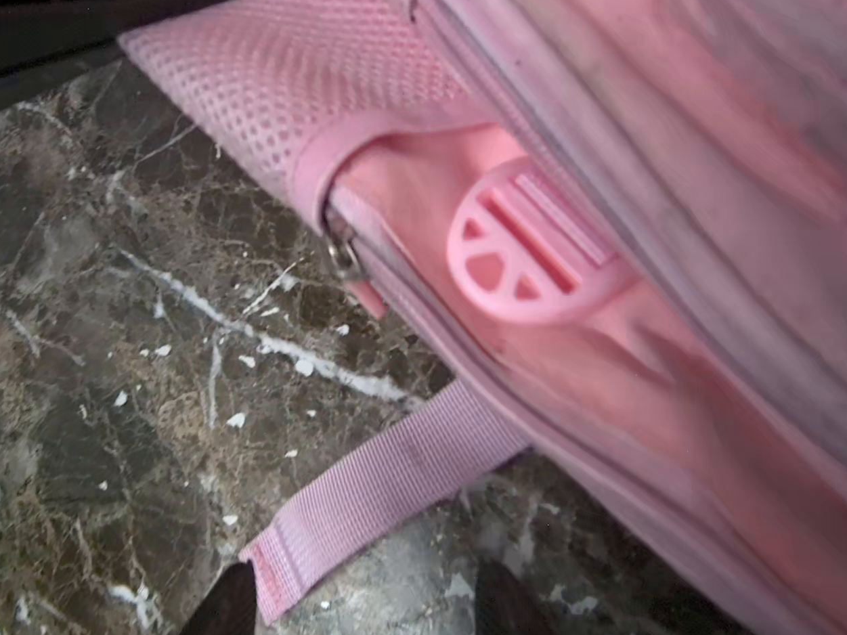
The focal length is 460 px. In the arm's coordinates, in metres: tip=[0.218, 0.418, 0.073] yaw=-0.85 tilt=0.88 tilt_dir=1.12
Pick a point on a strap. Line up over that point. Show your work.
Strap: pixel (370, 489)
Going straight down, the gripper lands at: (432, 552)
Error right in the image ≈ -0.020 m
Error up in the image ≈ 0.018 m
Image right, in the arm's axes = (cos(yaw), sin(yaw)) = (cos(-0.85), sin(-0.85)) = (0.660, -0.751)
Image up, in the arm's axes = (-sin(yaw), cos(yaw)) = (0.751, 0.660)
Move = error right × image right + error up × image up = -0.020 × (0.660, -0.751) + 0.018 × (0.751, 0.660) = (0.000, 0.027) m
Target = tip + move = (0.218, 0.418) + (0.000, 0.027) = (0.218, 0.445) m
Length of the move = √(0.000² + 0.027²) = 0.027 m
Lined up to begin with (within 0.02 m)? 0.027 ≥ 0.02, so no
